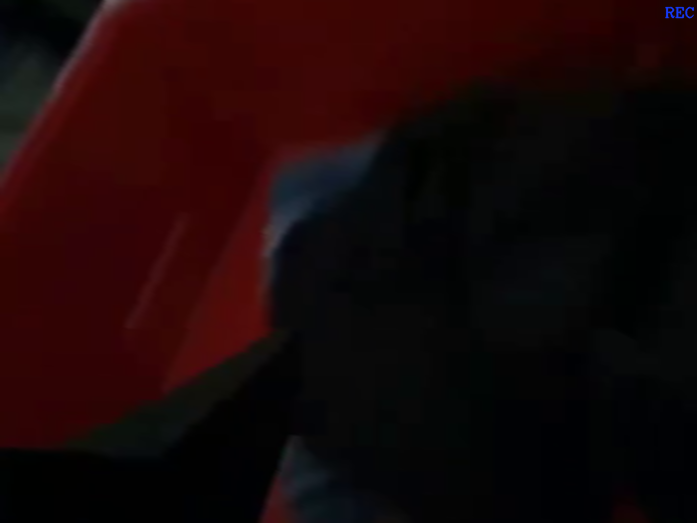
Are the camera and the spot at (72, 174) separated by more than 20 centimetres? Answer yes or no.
Yes
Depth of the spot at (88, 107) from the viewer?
43.4 centimetres
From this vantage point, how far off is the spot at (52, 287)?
42.6 centimetres
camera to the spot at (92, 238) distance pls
44.5 centimetres
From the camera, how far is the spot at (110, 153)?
44.7 centimetres
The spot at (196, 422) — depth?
6.6 centimetres
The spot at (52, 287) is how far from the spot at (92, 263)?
3.6 centimetres
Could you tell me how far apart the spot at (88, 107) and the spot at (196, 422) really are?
44.6 centimetres
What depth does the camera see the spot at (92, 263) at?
44.6 centimetres
